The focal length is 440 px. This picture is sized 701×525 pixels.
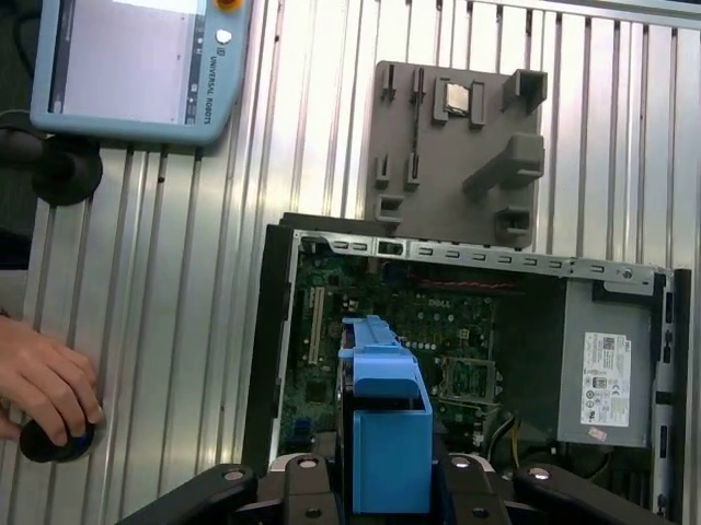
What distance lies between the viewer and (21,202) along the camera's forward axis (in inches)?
51.73

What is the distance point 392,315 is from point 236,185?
9.52 inches

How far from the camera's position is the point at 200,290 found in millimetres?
509

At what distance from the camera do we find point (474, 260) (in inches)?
13.83

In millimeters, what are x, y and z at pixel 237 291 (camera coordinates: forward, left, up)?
(513, 131, -28)

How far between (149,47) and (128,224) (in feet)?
0.673

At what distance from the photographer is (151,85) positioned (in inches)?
19.32

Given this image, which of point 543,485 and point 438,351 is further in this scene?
point 438,351

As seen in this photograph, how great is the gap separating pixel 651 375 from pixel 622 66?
0.423 meters

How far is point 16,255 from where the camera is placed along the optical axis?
0.789m

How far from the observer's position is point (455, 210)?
526 millimetres

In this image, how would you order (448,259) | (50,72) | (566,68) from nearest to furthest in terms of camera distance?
(448,259)
(50,72)
(566,68)

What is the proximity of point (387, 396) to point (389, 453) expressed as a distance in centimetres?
1.5

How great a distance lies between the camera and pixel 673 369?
361 mm

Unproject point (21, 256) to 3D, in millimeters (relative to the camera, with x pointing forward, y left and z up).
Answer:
(791, 601, 20)

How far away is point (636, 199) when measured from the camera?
55.2 centimetres

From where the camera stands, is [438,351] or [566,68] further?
[566,68]

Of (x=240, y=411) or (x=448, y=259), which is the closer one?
(x=448, y=259)

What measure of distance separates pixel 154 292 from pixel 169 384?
10.8cm

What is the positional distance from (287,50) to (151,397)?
0.448m

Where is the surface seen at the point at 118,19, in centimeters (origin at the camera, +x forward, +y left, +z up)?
(49.3, 26.3, 28.6)

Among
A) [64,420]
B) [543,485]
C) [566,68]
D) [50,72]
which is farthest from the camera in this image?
[566,68]

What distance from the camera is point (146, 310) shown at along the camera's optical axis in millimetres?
504
